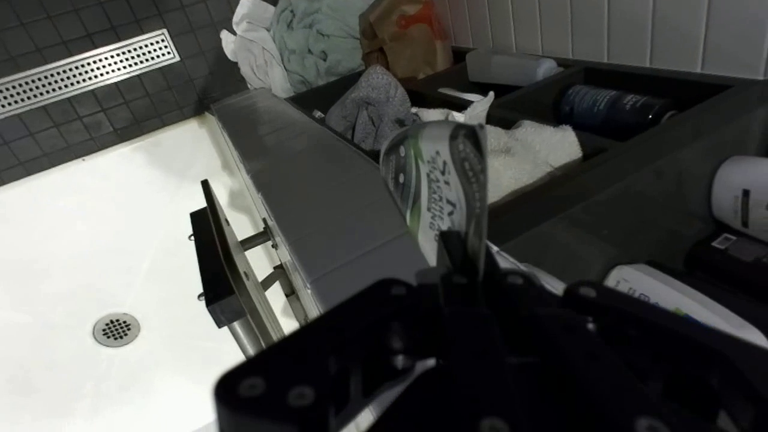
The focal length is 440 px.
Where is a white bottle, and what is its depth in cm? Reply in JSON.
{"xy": [740, 185], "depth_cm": 46.8}
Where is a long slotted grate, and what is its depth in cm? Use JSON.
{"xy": [54, 81], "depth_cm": 98.4}
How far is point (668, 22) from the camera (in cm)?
62.0
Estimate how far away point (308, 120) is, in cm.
77.7
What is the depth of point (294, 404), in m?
0.086
